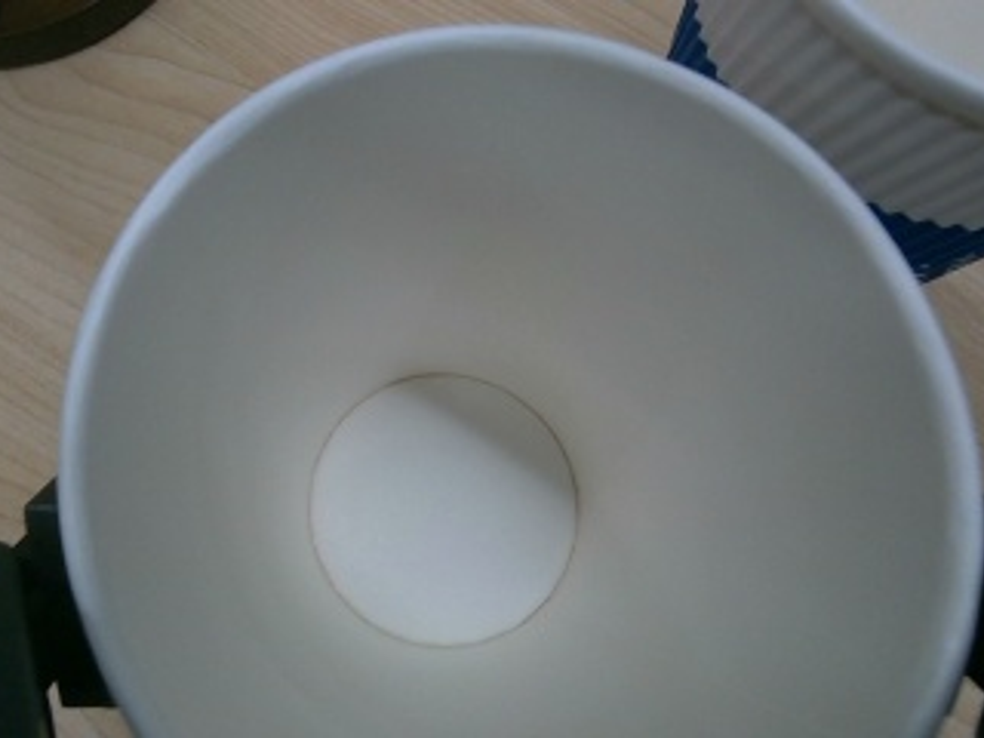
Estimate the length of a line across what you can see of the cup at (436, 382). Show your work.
Physical size ≈ 7.7 cm
Edge pixels: (69, 382), (957, 382)
Size in the image = 957 - 69 = 888 px
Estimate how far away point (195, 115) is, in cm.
17.8
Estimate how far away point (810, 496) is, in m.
0.068
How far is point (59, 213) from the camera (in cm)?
16.8
